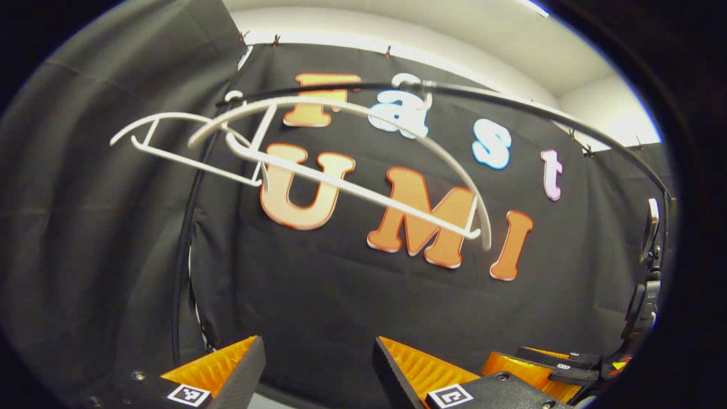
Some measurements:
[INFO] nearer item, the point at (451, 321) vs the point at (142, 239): point at (142, 239)
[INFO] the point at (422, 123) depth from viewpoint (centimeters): 74.7
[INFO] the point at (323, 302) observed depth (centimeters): 68.1
